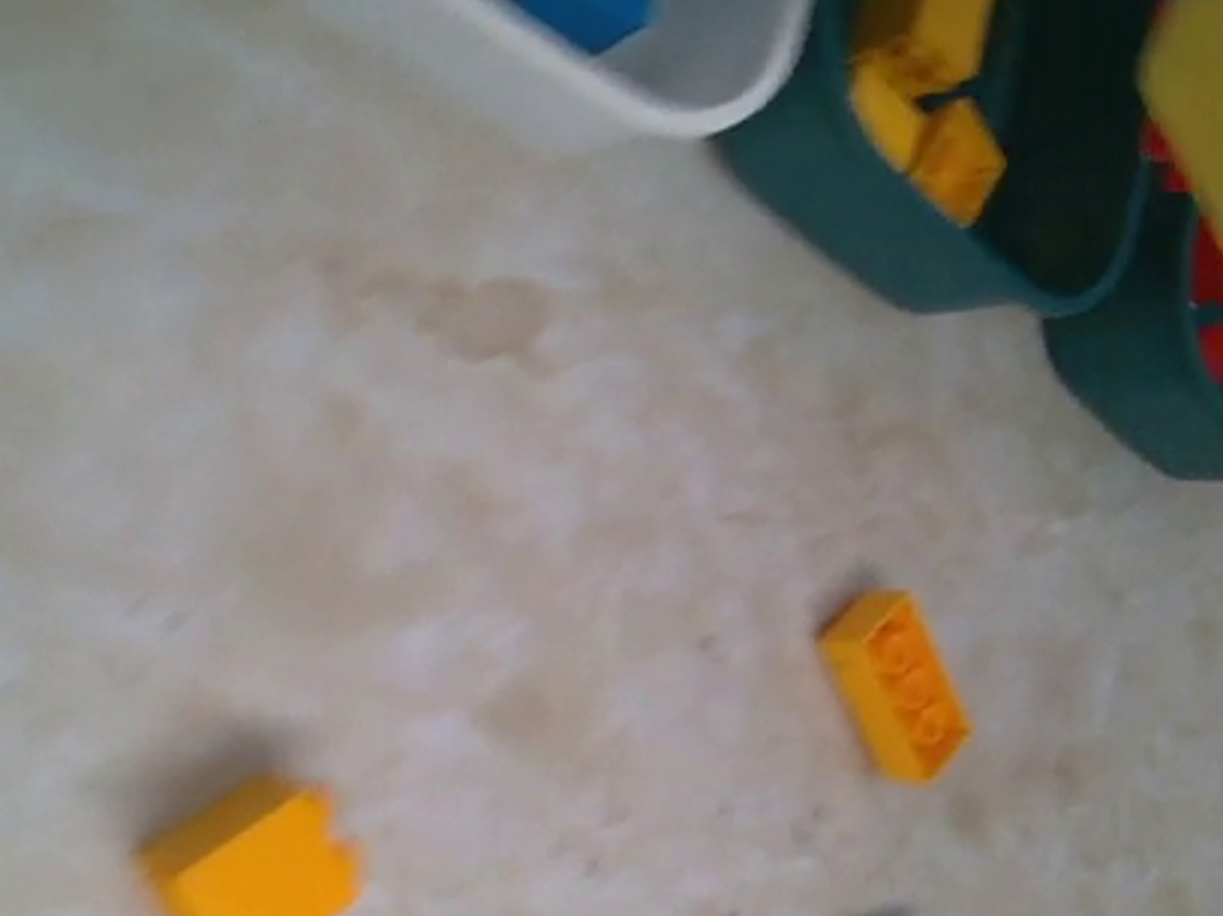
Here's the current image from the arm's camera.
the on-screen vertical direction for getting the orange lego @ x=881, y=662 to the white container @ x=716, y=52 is up
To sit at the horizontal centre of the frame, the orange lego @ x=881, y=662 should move left.
